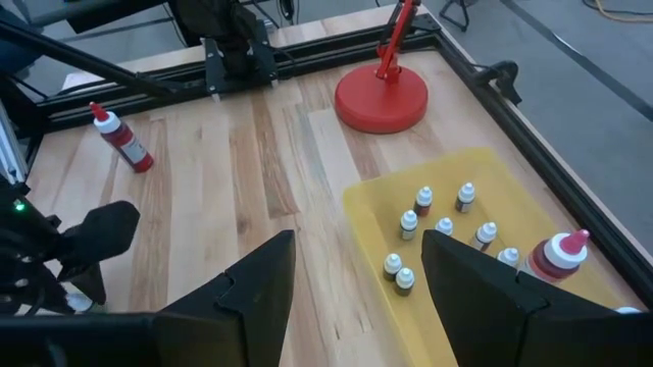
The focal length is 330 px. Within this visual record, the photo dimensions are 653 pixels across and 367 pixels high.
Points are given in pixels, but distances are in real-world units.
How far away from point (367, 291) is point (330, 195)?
0.449 ft

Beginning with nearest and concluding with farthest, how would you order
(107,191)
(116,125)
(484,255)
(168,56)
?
1. (484,255)
2. (116,125)
3. (107,191)
4. (168,56)

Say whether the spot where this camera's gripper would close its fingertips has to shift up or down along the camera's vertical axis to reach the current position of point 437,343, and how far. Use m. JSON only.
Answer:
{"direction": "down", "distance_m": 0.138}

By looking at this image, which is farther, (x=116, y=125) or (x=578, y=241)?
(x=116, y=125)

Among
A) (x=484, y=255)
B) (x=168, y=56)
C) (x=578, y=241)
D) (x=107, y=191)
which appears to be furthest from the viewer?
(x=168, y=56)

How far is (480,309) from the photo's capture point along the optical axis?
73 mm

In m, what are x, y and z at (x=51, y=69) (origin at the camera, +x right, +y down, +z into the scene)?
(-1.507, -0.636, 1.795)

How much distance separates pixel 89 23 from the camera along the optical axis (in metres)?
0.763

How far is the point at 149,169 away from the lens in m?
0.501

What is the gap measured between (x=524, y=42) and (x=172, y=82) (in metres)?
2.203

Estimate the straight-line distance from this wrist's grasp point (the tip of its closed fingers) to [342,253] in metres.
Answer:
0.292

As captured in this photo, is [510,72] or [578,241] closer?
[578,241]

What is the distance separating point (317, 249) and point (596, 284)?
0.302 meters

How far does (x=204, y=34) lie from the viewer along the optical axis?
505mm

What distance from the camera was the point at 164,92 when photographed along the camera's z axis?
57.2cm

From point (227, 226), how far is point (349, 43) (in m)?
0.422

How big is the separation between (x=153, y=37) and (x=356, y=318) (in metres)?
2.580

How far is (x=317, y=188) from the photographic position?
0.454m

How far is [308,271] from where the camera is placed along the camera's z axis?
0.385 meters

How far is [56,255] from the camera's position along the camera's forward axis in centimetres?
30.2

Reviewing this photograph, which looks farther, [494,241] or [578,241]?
[494,241]

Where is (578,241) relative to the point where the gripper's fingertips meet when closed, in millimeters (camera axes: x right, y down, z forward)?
(195, 27, 161)

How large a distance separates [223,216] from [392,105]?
29.1 cm

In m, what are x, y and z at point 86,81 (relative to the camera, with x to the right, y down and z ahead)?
(-0.474, -0.207, 0.645)

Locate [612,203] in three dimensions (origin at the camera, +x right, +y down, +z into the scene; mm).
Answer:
(1169, 71, 1345)

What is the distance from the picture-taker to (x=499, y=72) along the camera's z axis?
0.512 meters

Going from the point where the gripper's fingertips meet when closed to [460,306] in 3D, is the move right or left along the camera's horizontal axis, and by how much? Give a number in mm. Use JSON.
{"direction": "right", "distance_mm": 22}
